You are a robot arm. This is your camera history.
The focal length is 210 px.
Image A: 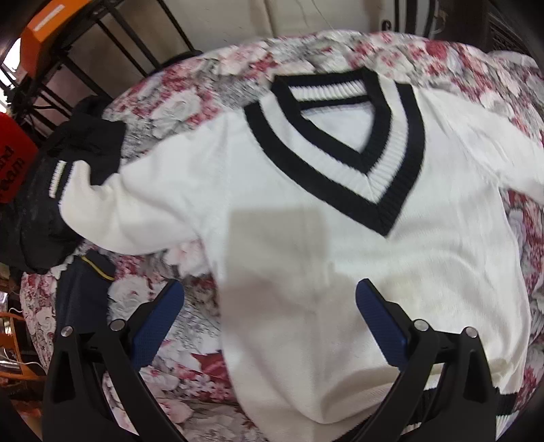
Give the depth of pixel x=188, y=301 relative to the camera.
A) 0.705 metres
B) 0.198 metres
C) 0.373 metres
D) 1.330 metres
B

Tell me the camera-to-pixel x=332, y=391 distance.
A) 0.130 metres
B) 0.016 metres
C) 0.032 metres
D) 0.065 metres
A

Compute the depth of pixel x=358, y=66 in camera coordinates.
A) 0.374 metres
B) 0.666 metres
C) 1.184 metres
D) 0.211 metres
D

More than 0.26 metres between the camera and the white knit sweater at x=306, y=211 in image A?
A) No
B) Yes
A

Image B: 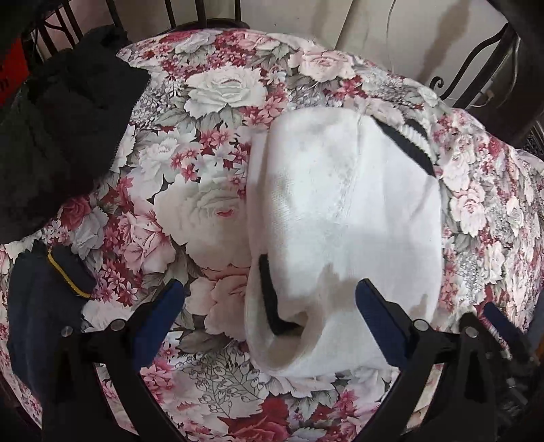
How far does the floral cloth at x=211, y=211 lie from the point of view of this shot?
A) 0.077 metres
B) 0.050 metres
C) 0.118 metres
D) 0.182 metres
D

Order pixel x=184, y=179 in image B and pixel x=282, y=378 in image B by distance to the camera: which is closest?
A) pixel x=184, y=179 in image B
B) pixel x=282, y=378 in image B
B

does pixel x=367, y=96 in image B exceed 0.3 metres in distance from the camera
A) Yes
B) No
B

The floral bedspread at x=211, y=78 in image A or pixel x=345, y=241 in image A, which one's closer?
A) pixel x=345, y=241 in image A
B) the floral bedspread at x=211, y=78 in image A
A

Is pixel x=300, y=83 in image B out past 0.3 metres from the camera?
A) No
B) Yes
A

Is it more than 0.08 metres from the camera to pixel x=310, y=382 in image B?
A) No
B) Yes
B

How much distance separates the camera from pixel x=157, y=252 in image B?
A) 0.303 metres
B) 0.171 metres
B

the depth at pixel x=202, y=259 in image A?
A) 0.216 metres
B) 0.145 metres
A

